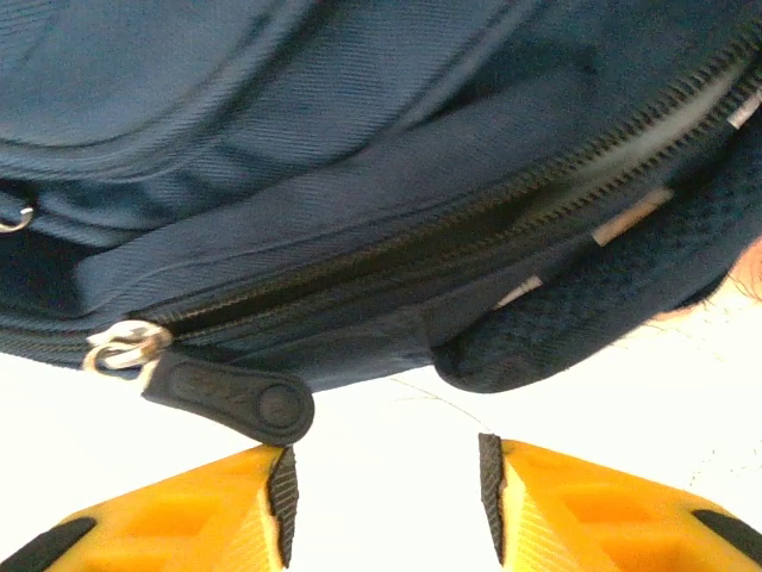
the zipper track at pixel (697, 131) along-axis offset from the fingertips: 3 cm
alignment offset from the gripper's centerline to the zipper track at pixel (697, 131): 7 cm to the right, 6 cm up
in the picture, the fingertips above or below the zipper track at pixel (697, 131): below
